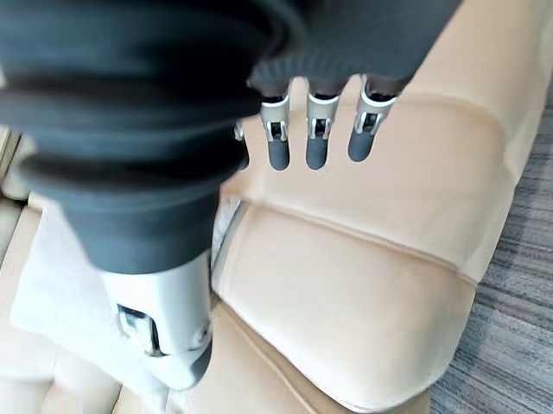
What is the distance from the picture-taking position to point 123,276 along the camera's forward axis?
2.40 inches

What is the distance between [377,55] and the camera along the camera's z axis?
75 millimetres

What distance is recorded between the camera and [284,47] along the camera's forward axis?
0.215 feet

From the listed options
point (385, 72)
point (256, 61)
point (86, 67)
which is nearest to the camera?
point (86, 67)

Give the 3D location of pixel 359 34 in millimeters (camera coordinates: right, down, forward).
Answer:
(23, -45, 66)

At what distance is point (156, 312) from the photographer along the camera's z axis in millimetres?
66

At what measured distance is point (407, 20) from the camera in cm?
6.4

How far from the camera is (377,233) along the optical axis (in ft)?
1.18

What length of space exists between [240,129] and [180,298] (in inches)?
1.78

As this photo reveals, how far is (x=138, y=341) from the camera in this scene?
0.07 m

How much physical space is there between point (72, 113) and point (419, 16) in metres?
0.07

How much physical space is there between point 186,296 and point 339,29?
74mm

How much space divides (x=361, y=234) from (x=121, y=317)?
1.130ft

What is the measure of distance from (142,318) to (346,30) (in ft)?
0.28

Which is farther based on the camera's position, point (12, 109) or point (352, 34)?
point (352, 34)

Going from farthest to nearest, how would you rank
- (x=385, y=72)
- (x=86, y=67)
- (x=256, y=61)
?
1. (x=385, y=72)
2. (x=256, y=61)
3. (x=86, y=67)

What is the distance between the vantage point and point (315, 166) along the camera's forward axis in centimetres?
20.6

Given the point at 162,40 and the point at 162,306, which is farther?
the point at 162,306

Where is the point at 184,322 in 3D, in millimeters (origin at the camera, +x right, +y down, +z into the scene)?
(-21, 27, 72)

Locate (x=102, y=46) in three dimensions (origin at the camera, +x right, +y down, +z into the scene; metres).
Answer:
(-0.023, -0.025, 0.039)

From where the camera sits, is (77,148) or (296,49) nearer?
(77,148)

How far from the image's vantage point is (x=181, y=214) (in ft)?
0.19
